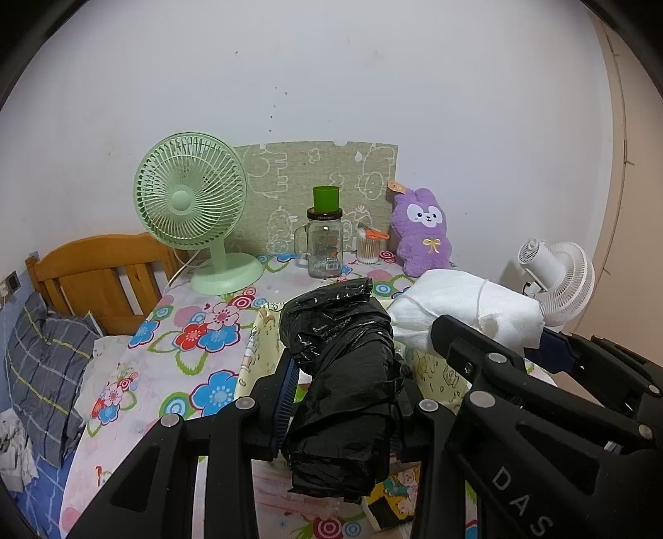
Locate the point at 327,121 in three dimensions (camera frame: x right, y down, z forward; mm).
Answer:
(-17, -387, 494)

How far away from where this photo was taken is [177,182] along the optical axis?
322 millimetres

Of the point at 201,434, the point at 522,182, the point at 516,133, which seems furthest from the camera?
the point at 522,182

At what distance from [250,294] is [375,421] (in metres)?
0.459

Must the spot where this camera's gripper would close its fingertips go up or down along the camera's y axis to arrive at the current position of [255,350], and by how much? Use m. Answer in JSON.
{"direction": "down", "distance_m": 0.024}

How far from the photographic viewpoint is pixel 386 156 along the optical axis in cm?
54.9

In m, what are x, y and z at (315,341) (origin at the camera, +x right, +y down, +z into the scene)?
(-0.008, 0.021, 0.103)

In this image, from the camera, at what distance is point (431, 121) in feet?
1.648

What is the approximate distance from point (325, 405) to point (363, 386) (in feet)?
0.042

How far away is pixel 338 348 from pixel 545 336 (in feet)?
0.330

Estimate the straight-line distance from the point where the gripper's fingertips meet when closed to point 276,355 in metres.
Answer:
0.193

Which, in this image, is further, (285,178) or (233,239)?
(233,239)

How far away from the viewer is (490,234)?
0.678m

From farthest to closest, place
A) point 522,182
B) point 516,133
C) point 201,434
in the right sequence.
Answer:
point 522,182 > point 516,133 > point 201,434

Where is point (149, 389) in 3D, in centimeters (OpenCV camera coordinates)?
(-26.4, 14.2, 27.3)

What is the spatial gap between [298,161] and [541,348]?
0.587 m

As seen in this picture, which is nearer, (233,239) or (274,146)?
(274,146)

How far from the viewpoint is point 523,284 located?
79.3 cm

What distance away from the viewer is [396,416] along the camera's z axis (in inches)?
2.76

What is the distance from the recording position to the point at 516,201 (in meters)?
0.624

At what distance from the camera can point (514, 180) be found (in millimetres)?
588

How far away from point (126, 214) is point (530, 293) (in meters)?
1.216

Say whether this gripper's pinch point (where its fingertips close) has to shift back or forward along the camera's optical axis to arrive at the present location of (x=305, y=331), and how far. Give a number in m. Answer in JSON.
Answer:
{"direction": "back", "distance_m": 0.024}

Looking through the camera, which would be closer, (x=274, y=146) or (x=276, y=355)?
(x=276, y=355)

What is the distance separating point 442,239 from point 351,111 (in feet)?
1.199

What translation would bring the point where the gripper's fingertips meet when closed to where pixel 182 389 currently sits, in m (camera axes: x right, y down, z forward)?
(-0.207, 0.101, 0.154)

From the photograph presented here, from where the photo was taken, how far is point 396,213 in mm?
565
